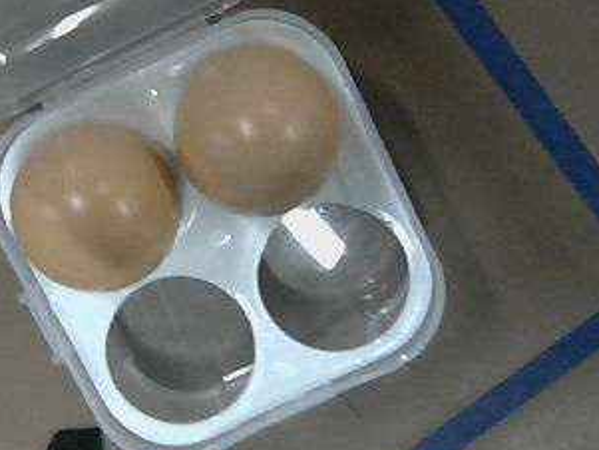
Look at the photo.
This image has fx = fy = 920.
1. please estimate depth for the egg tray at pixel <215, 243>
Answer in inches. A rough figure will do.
9 inches
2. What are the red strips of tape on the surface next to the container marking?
The strips are blue, not red.
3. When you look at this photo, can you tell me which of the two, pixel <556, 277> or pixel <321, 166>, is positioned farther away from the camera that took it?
pixel <556, 277>
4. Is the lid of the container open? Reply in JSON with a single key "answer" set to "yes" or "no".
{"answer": "yes"}
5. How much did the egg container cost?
The photo doesn't show what the container cost, so I can't tell.
